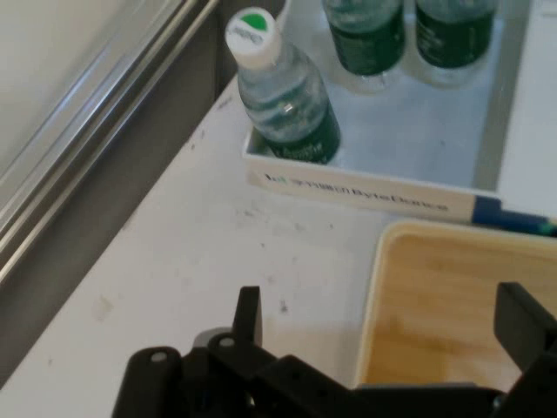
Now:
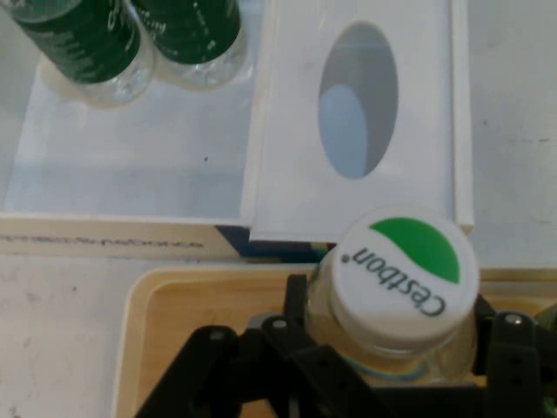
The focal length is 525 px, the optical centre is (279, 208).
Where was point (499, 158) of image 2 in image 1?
out of view
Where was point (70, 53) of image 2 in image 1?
[363, 54]
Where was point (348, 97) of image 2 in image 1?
out of view
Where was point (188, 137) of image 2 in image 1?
[428, 123]
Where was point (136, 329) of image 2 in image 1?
[380, 262]
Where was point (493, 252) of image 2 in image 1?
out of view
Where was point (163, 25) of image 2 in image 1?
[442, 42]
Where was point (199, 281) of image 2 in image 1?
[431, 235]
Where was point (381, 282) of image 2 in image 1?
out of view
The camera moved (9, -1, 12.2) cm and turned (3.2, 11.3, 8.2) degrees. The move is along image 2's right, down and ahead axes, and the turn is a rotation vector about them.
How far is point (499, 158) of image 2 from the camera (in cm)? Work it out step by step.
Same point in image 1: out of view, so can't triangulate
Estimated depth ~ 32.5 cm
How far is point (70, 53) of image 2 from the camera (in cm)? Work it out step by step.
Same point in image 1: (363, 54)
Lens distortion: small
Without the rotation = (363, 54) rotated by (-3.2, -11.3, -8.2) degrees = (238, 84)
Parallax in x = 238 - 70 = 168 px
Pixels from centre = 238 - 279 = -41 px
Depth = (focal length * move right - pixels from centre * move ahead) / parallax = (525 * 9 - (-41) * 12.2) / 168 = (4725 - (-500.2)) / 168 = 5225.2 / 168 = 31.1 cm
